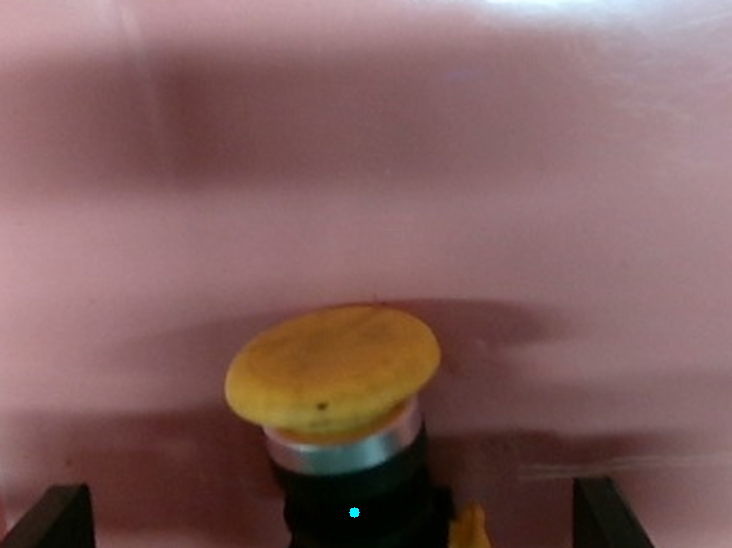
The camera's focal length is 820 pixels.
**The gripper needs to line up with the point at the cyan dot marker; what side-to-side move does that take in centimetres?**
0.4 centimeters to the right

